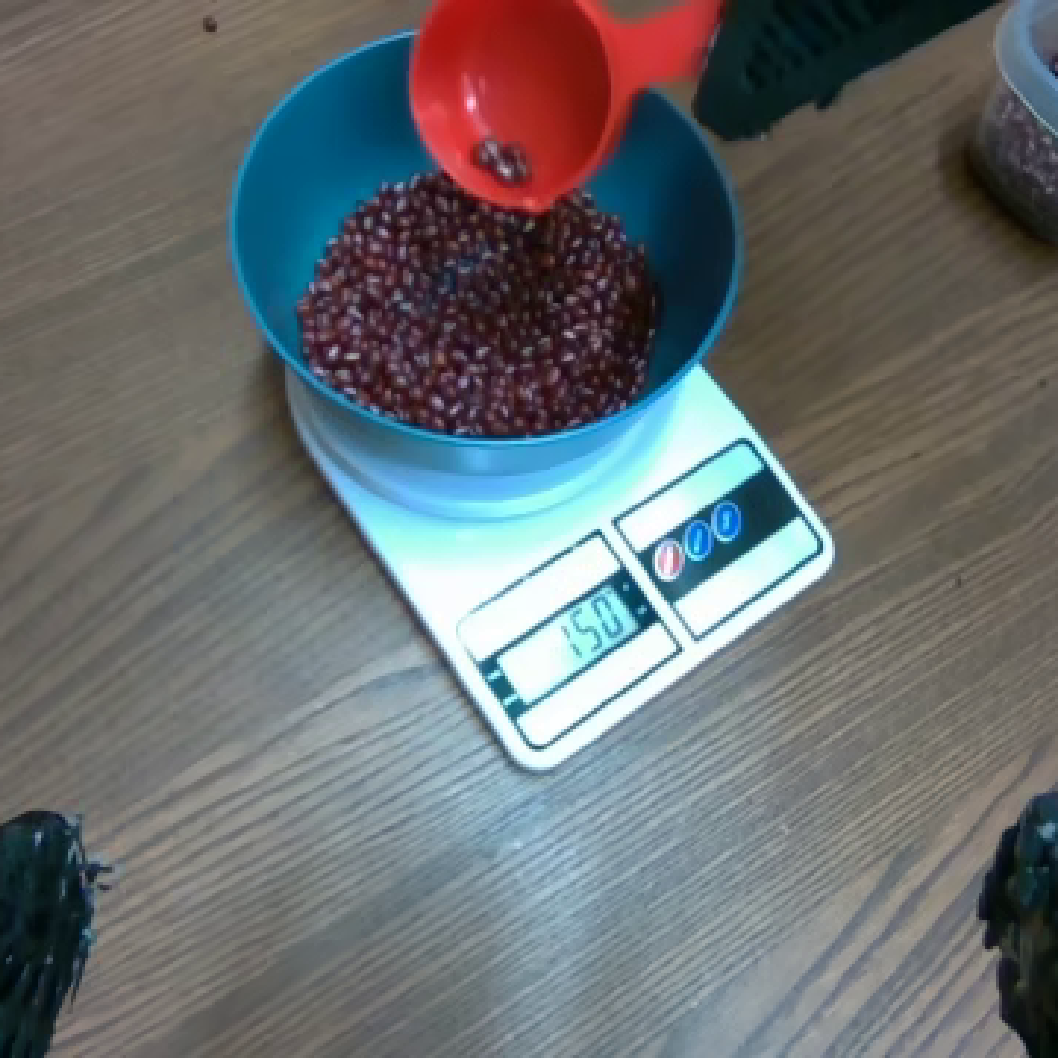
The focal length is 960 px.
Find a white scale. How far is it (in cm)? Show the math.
Pixel: (586, 574)
Edges: (400, 585), (710, 378)
Apparent size = sqrt((710 - 400)^2 + (585 - 378)^2) = 373 px
True size: about 14.9 cm
Distance from the camera = focal length * true size / apparent size = 960 * 14.9 / 373 = 38.3 cm
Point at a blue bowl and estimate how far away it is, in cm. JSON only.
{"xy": [336, 145], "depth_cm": 34.5}
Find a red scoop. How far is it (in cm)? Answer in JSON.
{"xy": [533, 69], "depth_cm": 27.1}
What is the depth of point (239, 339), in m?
0.40
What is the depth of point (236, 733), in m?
0.34
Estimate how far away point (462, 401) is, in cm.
34.2
